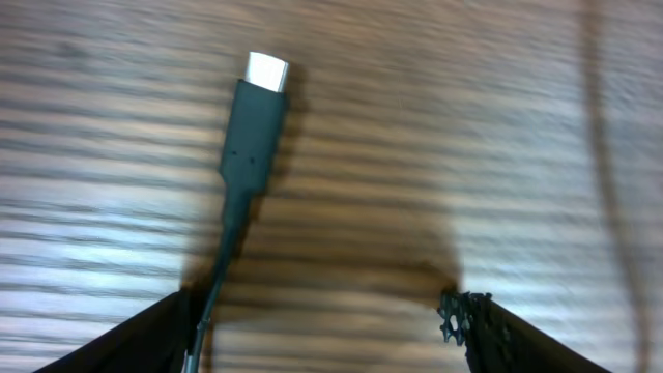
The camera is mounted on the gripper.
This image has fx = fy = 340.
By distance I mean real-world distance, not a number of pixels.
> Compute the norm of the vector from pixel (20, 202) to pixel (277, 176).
7 centimeters
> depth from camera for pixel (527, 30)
8 centimeters
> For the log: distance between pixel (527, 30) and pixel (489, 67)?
1 centimeter
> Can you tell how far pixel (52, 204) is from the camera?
9 centimeters
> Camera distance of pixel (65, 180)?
8 centimeters
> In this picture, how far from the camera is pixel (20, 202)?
9 centimeters
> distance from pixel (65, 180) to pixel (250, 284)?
5 centimeters
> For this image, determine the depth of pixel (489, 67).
8 centimeters
